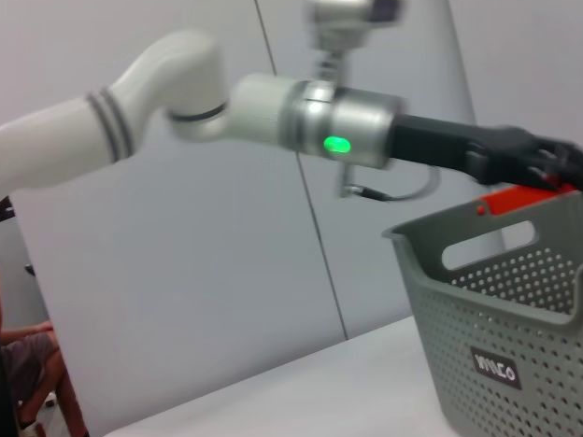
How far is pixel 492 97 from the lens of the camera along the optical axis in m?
0.834

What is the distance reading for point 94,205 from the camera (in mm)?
779

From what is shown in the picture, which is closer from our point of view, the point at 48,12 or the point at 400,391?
the point at 400,391

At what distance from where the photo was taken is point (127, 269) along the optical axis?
79.4 centimetres

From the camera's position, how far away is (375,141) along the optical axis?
1.585 feet

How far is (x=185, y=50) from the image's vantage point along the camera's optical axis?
48.8cm

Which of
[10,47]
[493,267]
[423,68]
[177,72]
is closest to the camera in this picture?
[177,72]

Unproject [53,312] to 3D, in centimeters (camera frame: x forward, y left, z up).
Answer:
(77.4, 32.1, -12.7)

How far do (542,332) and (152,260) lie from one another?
22.67 inches

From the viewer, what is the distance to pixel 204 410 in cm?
74.4

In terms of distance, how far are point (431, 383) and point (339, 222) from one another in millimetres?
306

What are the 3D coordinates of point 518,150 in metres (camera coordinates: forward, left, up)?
(0.455, -0.182, 0.054)

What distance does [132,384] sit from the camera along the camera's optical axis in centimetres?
80.1

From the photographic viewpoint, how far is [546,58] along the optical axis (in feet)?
2.342

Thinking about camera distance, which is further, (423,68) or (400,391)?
(423,68)

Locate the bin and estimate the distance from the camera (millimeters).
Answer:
[498, 359], 400 millimeters

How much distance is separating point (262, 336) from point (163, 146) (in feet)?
1.034

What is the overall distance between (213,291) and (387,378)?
0.933 feet
